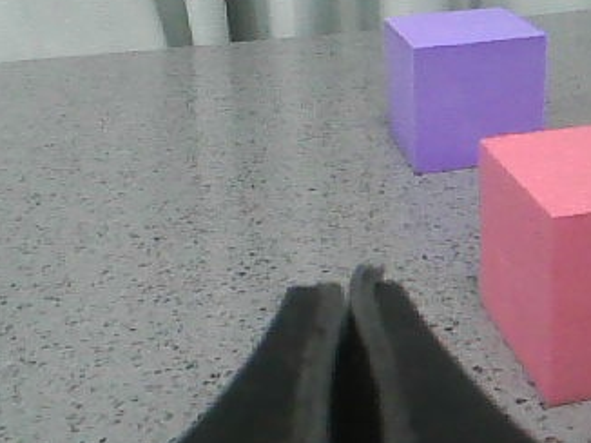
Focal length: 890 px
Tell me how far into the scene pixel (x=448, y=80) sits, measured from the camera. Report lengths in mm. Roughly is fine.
Roughly 381 millimetres.
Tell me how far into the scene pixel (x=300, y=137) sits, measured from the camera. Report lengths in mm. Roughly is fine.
Roughly 453 millimetres.
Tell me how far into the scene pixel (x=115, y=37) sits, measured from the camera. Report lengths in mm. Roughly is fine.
Roughly 623 millimetres.
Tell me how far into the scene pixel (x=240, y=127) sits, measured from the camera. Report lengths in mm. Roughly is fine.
Roughly 471 millimetres.
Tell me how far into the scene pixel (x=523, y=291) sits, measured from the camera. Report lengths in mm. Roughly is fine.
Roughly 256 millimetres.
